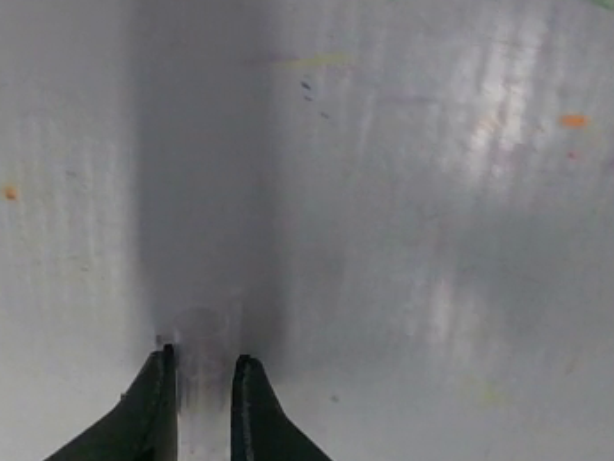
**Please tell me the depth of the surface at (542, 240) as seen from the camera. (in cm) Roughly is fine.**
Looks like 14 cm.

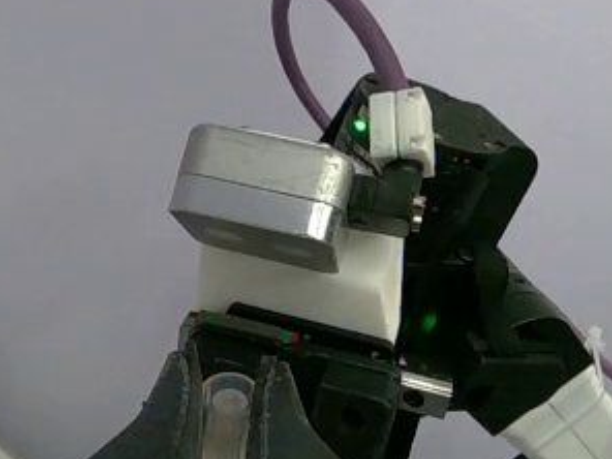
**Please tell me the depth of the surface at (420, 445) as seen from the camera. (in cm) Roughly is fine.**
Looks like 83 cm.

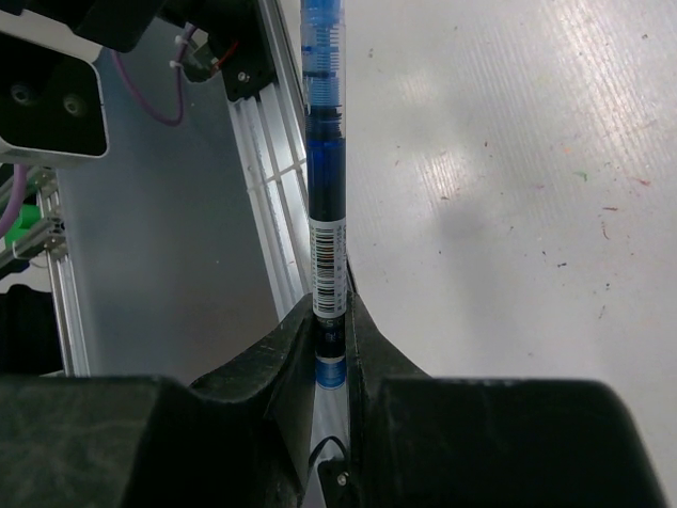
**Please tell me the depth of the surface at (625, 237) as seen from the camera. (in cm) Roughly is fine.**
Looks like 30 cm.

